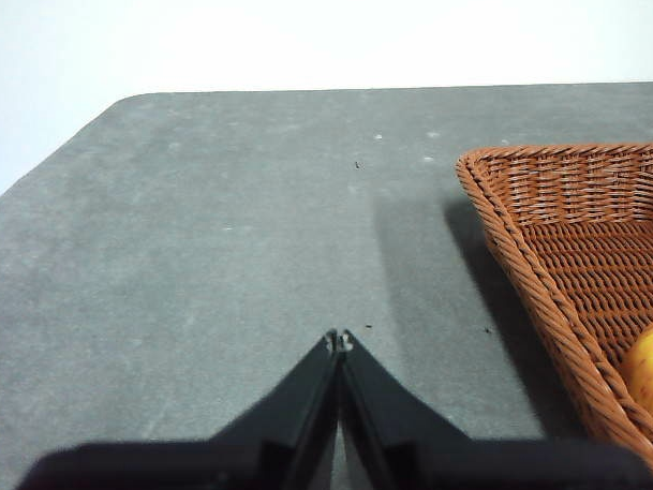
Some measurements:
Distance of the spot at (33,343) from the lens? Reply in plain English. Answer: The depth of the spot at (33,343) is 30.5cm.
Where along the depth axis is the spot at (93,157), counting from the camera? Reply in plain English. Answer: The depth of the spot at (93,157) is 55.2cm.
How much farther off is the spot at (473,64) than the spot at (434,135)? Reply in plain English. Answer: Taking the spot at (434,135) as the reference, the spot at (473,64) is farther away by 15.1cm.
